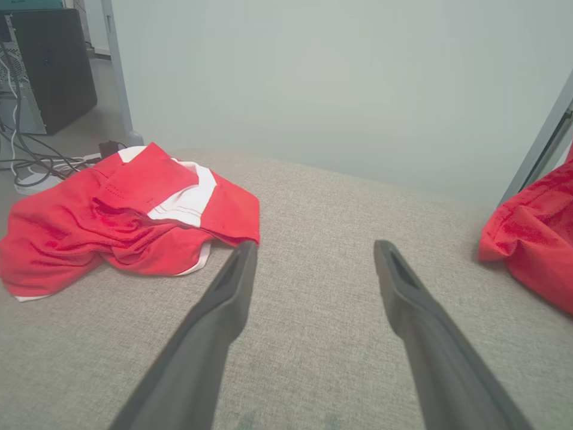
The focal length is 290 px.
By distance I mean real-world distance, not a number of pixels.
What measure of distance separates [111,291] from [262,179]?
0.710 ft

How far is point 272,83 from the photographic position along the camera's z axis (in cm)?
64.2

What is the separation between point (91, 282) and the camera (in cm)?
23.0

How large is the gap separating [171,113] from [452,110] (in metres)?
0.63

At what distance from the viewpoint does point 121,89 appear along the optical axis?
744mm

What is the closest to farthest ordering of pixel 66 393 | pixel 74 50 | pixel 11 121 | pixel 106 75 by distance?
1. pixel 66 393
2. pixel 11 121
3. pixel 74 50
4. pixel 106 75

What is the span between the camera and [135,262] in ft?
0.76

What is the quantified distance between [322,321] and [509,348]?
0.14 metres

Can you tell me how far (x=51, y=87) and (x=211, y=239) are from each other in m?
1.37

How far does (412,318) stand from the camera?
70mm

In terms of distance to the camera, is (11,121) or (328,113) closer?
(328,113)

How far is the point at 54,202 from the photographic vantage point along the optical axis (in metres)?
0.25

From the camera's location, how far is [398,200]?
14.67 inches

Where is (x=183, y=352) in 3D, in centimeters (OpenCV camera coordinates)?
(-2.2, 2.9, 6.4)

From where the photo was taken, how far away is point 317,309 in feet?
0.71

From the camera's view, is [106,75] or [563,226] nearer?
[563,226]

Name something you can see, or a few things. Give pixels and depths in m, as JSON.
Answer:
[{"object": "post", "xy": [572, 101], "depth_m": 0.506}]

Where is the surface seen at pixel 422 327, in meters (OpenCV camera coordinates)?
(0.032, 0.027, 0.066)
